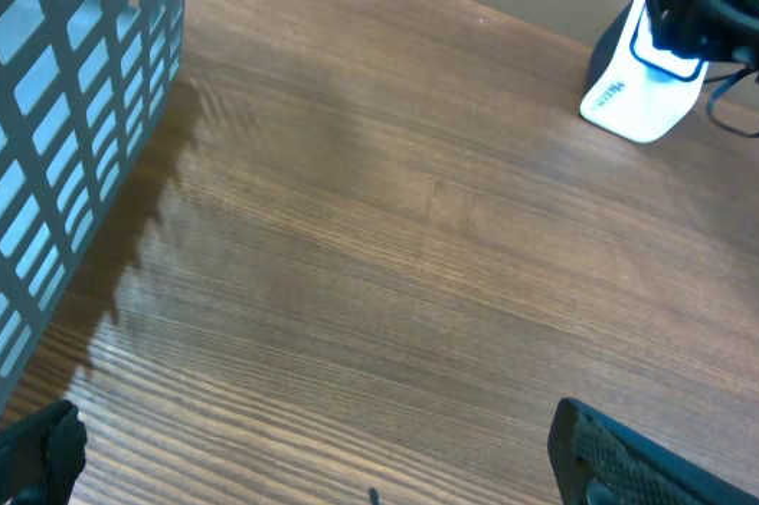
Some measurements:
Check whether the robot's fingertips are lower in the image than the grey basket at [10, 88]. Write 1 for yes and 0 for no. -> 1
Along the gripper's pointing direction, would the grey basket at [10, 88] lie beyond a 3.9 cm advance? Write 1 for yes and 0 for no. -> 1
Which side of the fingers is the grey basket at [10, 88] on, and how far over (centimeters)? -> 9.8 to the left
